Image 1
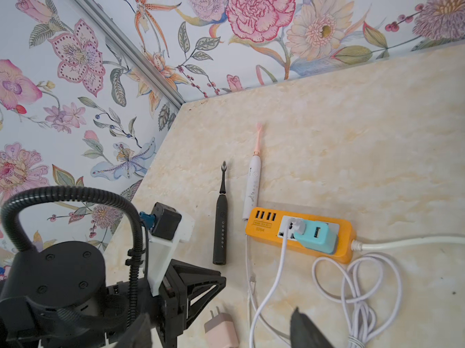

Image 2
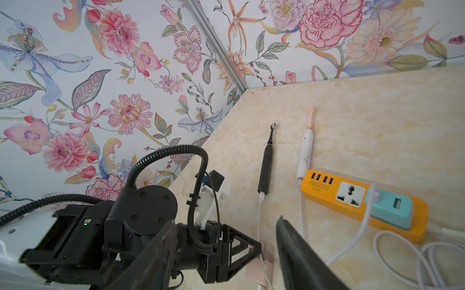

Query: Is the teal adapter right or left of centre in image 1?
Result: right
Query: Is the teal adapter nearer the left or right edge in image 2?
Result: right
